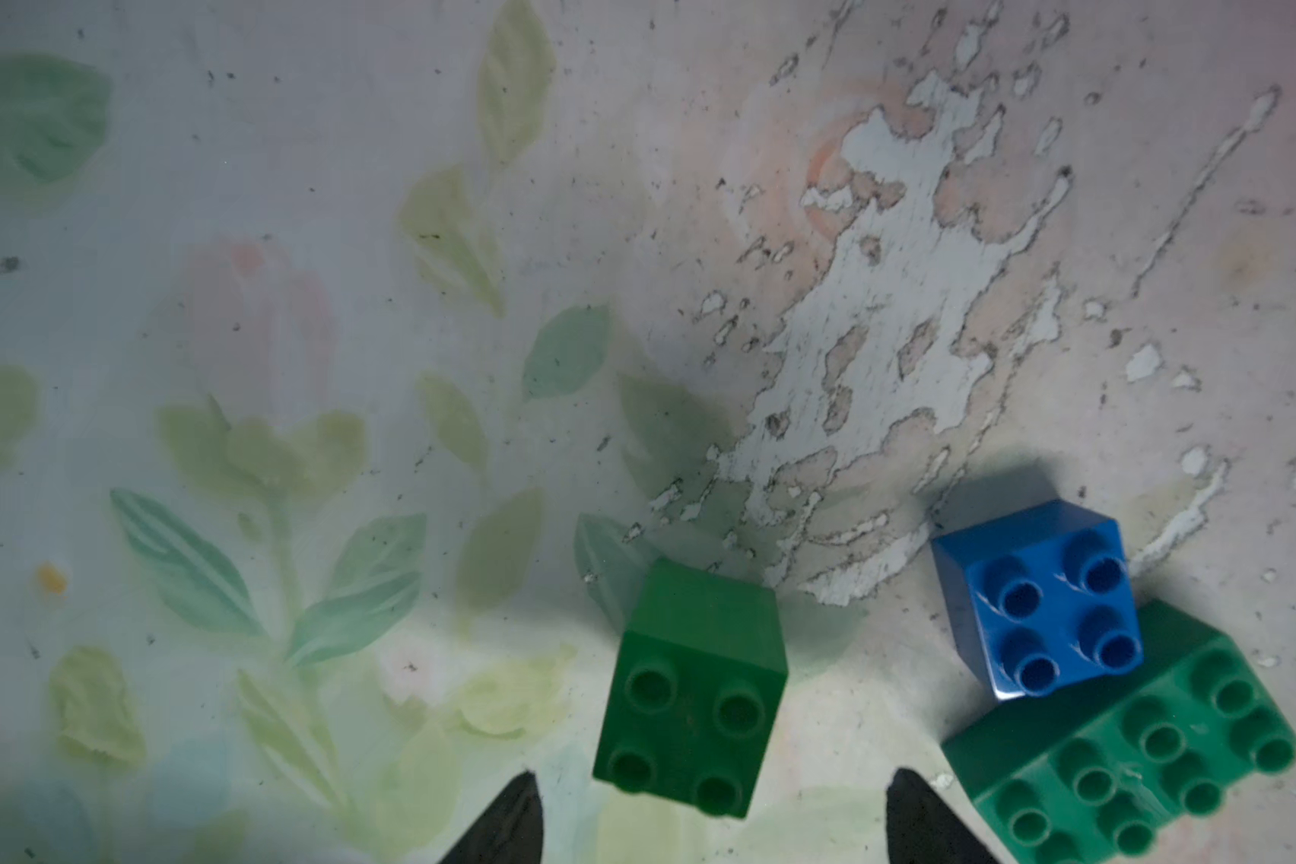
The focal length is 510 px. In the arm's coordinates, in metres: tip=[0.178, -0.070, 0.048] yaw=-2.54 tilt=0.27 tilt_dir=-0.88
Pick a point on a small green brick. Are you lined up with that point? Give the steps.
Small green brick: pixel (690, 696)
Where the gripper would land: (714, 767)
Offset right in the picture ≈ -0.005 m
Offset up in the picture ≈ 0.013 m
Picture right, in the arm's axes = (cos(yaw), sin(yaw)) = (cos(-2.54), sin(-2.54)) = (-0.824, -0.566)
Picture up, in the arm's axes = (-sin(yaw), cos(yaw)) = (0.566, -0.824)
Move = offset right * picture right + offset up * picture up = -0.005 * (-0.824, -0.566) + 0.013 * (0.566, -0.824) = (0.011, -0.008) m
Target = tip + move = (0.178, -0.070) + (0.011, -0.008) = (0.189, -0.078) m
Length of the move = sqrt(0.011^2 + (-0.008)^2) = 0.014 m
Lined up (within 0.02 m)? 0.014 < 0.02, so yes
